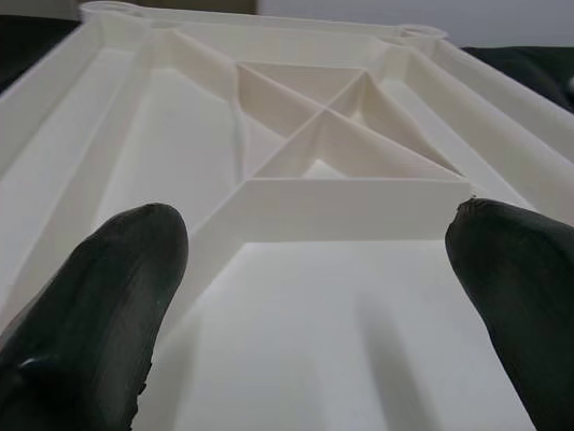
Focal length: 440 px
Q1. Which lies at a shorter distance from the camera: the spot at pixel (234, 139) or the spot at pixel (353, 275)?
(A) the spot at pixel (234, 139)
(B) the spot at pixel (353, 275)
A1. (B)

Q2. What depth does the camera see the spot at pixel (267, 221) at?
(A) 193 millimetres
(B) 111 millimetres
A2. (A)

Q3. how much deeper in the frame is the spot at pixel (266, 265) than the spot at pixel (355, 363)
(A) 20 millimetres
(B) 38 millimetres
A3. (B)

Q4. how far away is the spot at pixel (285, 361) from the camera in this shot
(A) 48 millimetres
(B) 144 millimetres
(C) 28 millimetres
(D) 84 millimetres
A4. (B)

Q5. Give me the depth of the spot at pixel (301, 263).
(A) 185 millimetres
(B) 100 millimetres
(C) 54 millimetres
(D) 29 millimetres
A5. (A)

